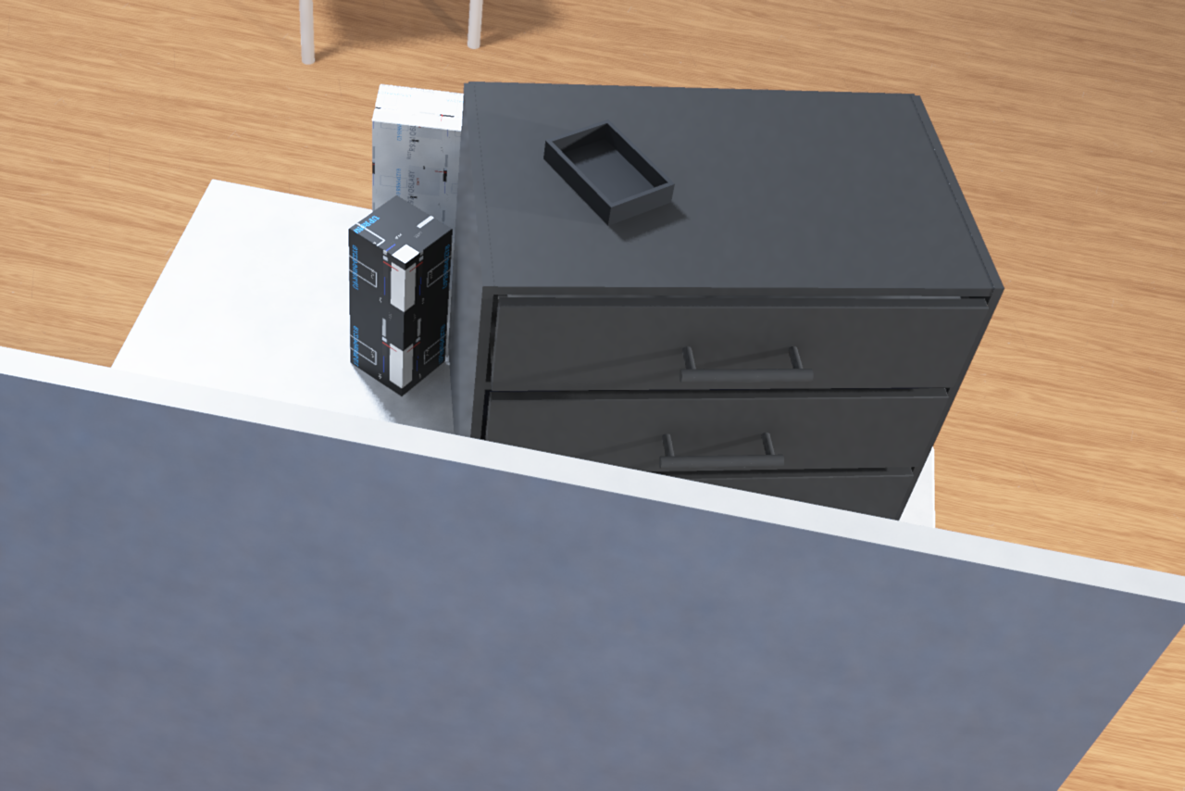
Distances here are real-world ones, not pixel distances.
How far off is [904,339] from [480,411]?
1.227 ft

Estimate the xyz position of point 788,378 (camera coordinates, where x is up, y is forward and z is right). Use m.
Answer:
(0.014, 1.193, 0.164)

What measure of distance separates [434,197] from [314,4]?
196.4 cm

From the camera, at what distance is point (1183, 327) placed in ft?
9.514

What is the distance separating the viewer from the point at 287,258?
1.636 m

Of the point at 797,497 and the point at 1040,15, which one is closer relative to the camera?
the point at 797,497

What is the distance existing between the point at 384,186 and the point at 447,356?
195 millimetres

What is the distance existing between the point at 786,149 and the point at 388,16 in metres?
2.207

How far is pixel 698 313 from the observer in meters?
1.173

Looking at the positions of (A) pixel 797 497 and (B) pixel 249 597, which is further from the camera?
(A) pixel 797 497

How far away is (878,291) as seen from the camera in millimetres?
1196

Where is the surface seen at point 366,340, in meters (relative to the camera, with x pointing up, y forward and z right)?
(0.058, 1.494, -0.237)

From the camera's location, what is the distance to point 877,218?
1.255m

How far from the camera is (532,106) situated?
1.306 meters

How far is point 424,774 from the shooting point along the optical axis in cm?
114.0

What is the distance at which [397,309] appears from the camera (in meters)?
1.426
